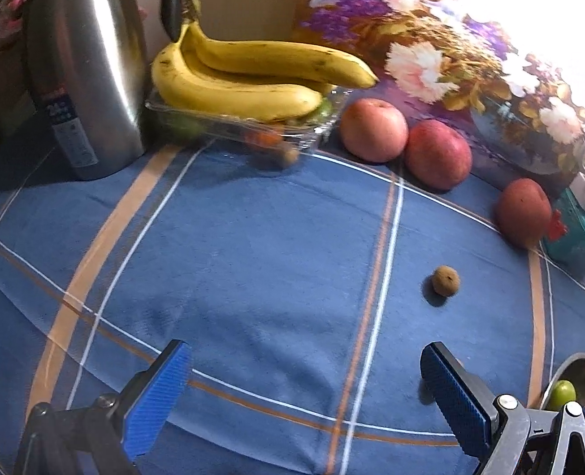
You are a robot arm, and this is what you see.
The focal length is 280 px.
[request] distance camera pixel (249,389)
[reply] 0.159 m.
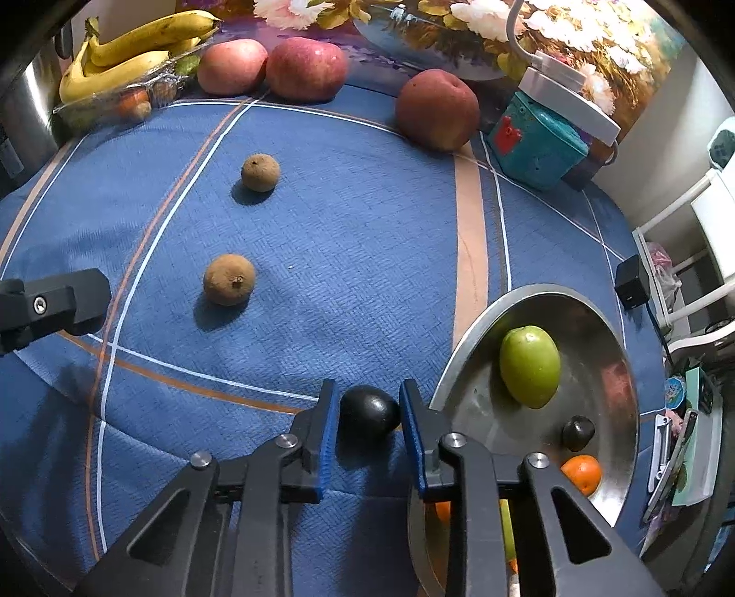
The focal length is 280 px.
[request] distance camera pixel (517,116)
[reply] 0.200 m.
